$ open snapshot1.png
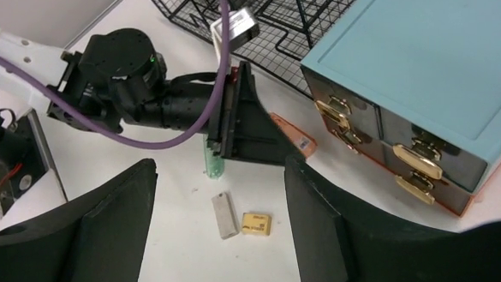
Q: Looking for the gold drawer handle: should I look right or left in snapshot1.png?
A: Right.
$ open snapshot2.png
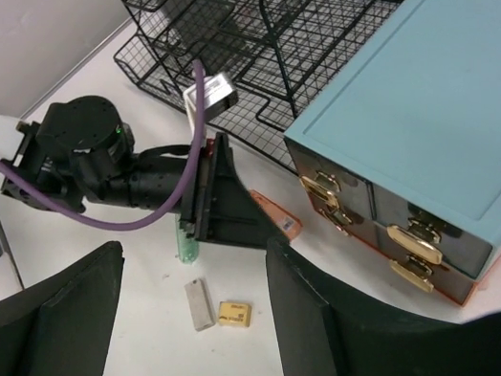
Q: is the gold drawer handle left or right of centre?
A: Right.
